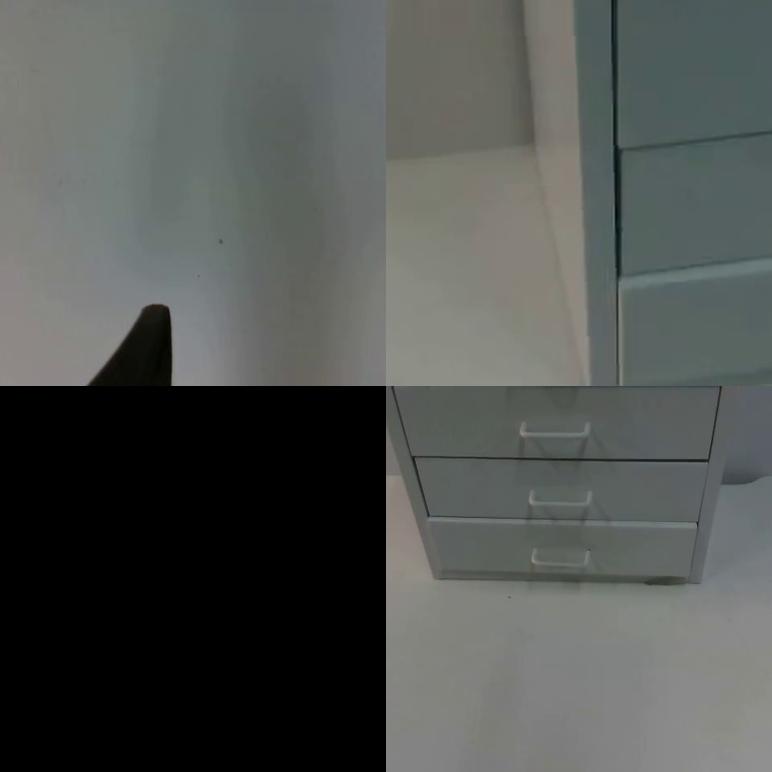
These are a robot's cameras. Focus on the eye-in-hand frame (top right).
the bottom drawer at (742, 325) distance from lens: 0.539 meters
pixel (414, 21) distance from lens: 0.699 meters
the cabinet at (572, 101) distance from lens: 0.460 meters
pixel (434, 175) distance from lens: 0.745 meters
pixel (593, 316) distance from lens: 0.520 meters
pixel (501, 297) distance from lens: 0.642 meters
